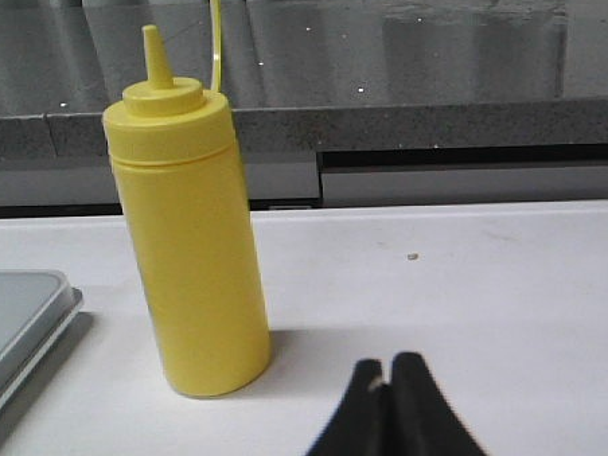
Input: In this picture, the yellow bottle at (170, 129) is left of the gripper or right?
[1] right [2] left
Output: 2
Input: Along the direction of approach, how far does the yellow bottle lie ahead of the tips?
[1] 198 millimeters [2] 426 millimeters
Output: 1
Input: Up-down offset from the TCP line to the yellow bottle, per the wrist camera? Roughly is fine.
Output: 7 millimeters up
